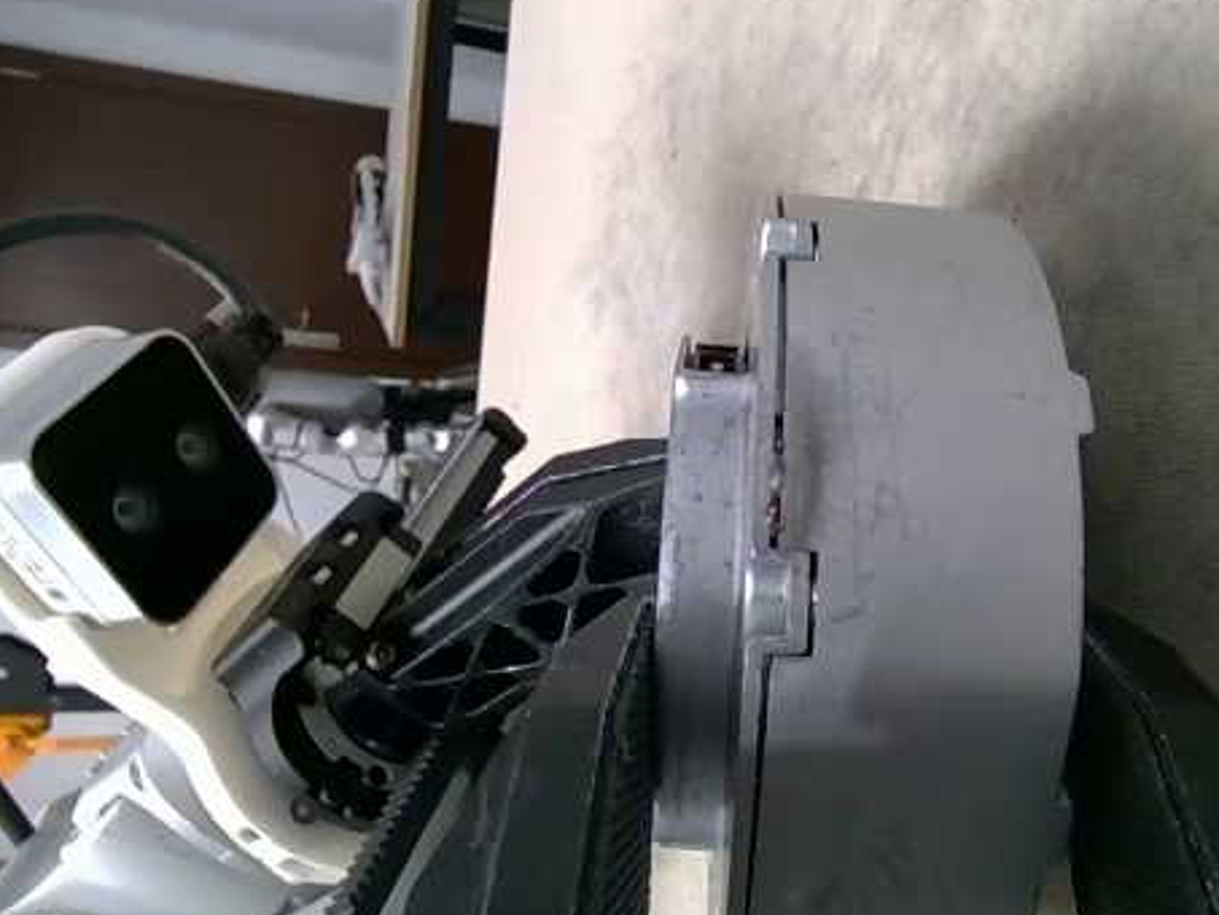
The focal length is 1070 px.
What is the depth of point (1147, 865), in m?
0.070
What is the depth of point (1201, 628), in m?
0.104
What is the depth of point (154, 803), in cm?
21.4
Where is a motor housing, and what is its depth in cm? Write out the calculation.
Location: (921, 641)
Opposite edges: (659, 615), (1081, 633)
Size in pixels = √((1081 - 659)² + (633 - 615)²) = 422 px
Real size ≈ 3.2 cm
Distance = focal length × real size / size in pixels = 1070 × 3.2 / 422 = 8.1 cm
